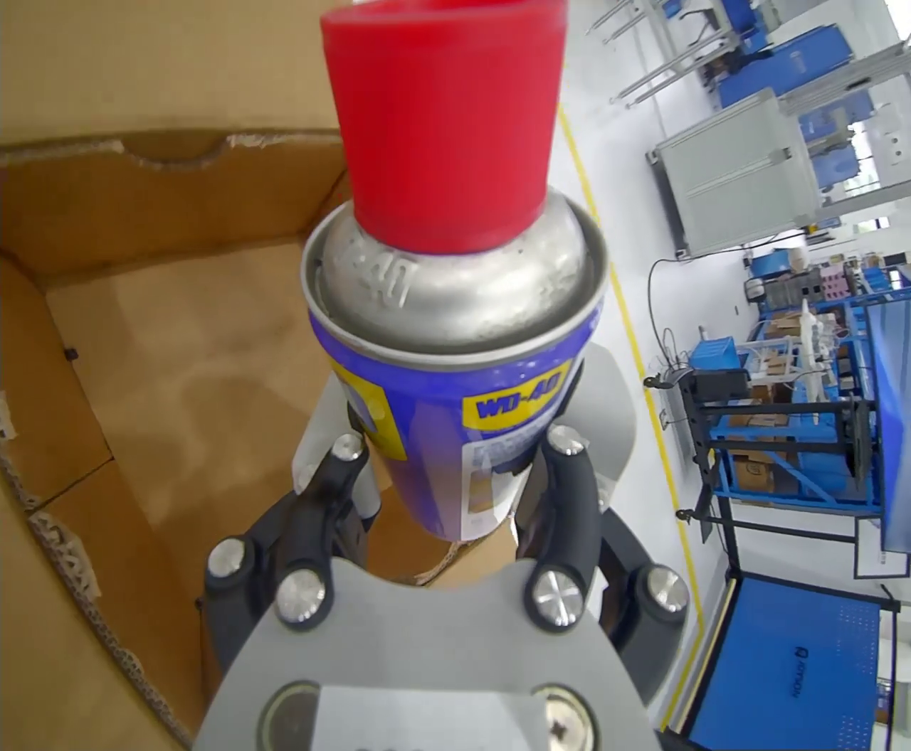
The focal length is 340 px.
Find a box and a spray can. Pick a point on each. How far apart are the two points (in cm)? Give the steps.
Box: at (169, 171), depth ≈ 18.3 cm
Spray can: at (453, 290), depth ≈ 6.0 cm
Offset in the image plane ≈ 18.3 cm
Depth offset = 18.3 - 6.0 = 12.3 cm
Total distance = √(offset in the image plane² + depth offset²) = √(18.3² + 12.3²) = 22.0 cm
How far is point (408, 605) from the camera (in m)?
0.06
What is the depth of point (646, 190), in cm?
257.0
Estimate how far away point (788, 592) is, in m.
2.30
